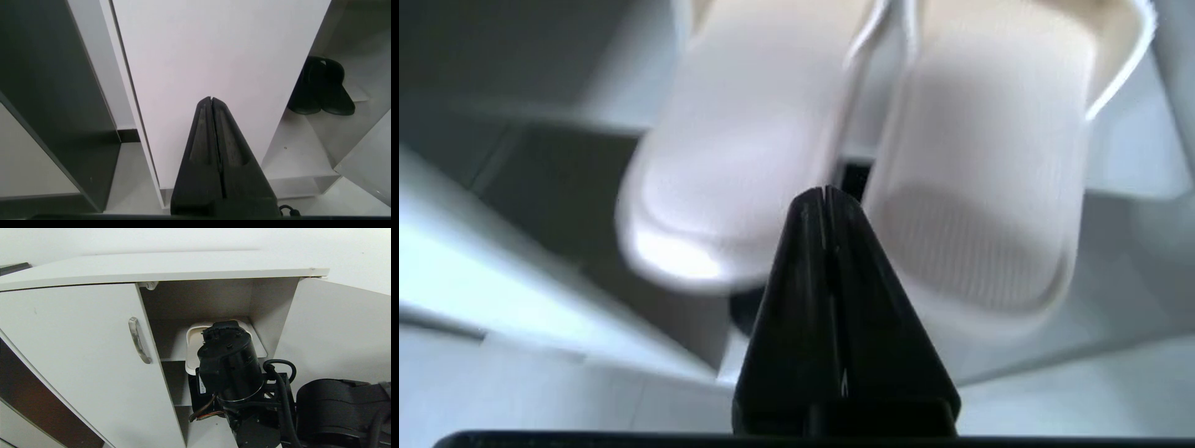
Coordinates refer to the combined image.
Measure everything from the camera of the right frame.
What's the z-distance of the spot at (611, 424) from the camera?
1) 66 cm
2) 131 cm
3) 33 cm
1
Report the depth value at the spot at (510, 420).
1) 232 cm
2) 123 cm
3) 66 cm
4) 35 cm
3
How far is the spot at (513, 424) from me, looking through this camera?
1) 114 cm
2) 65 cm
3) 38 cm
4) 22 cm
2
How far is it from the spot at (510, 420) over to the spot at (611, 424)?
1) 17 cm
2) 11 cm
3) 26 cm
1
